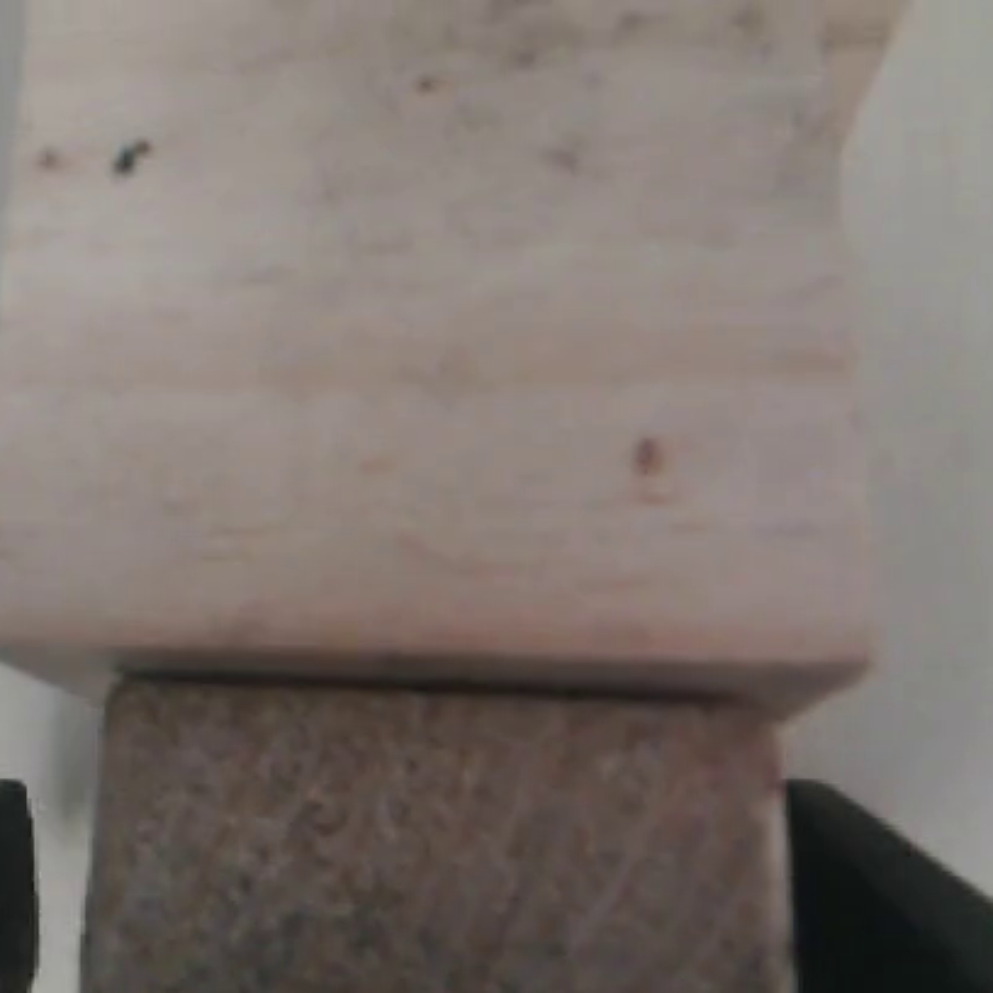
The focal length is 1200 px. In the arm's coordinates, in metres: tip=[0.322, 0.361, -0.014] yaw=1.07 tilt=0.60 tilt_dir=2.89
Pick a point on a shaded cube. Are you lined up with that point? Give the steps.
Shaded cube: at (422, 950)
Spot straight below the gripper: (409, 874)
Offset right in the image ~ 0.006 m
Offset up in the image ~ -0.001 m
Image right, in the arm's axes = (cos(yaw), sin(yaw)) = (cos(1.07), sin(1.07)) = (0.480, 0.877)
Image up, in the arm's axes = (-sin(yaw), cos(yaw)) = (-0.877, 0.480)
Move = offset right * image right + offset up * image up = 0.006 * (0.480, 0.877) + (-0.001) * (-0.877, 0.480) = (0.004, 0.005) m
Target = tip + move = (0.322, 0.361) + (0.004, 0.005) = (0.326, 0.366) m
Distance to move = sqrt(0.004**2 + 0.005**2) = 0.006 m
Lined up (within 0.02 m)? 0.006 < 0.02, so yes
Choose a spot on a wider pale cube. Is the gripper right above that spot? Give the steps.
Wider pale cube: at (422, 366)
Spot straight below the gripper: (409, 874)
Offset right in the image ~ 0.007 m
Offset up in the image ~ 0.033 m
Image right, in the arm's axes = (cos(yaw), sin(yaw)) = (cos(1.07), sin(1.07)) = (0.480, 0.877)
Image up, in the arm's axes = (-sin(yaw), cos(yaw)) = (-0.877, 0.480)
Move = offset right * image right + offset up * image up = 0.007 * (0.480, 0.877) + 0.033 * (-0.877, 0.480) = (-0.026, 0.022) m
Target = tip + move = (0.322, 0.361) + (-0.026, 0.022) = (0.296, 0.383) m
Distance to move = sqrt((-0.026)**2 + 0.022**2) = 0.034 m
Lined up (within 0.02 m)? 0.034 >= 0.02, so no
